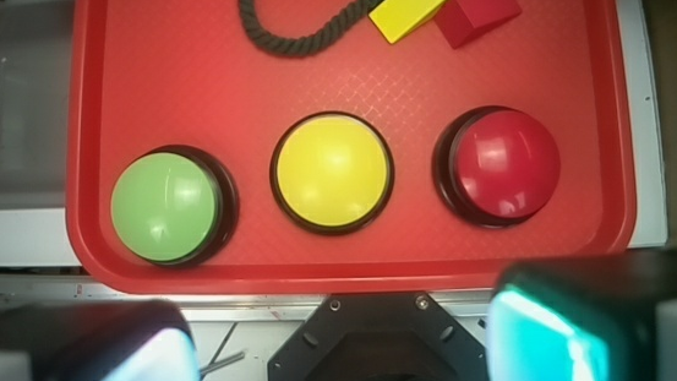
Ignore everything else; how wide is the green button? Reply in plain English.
Roughly 0.071 meters.
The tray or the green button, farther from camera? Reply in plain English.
Farther: the tray
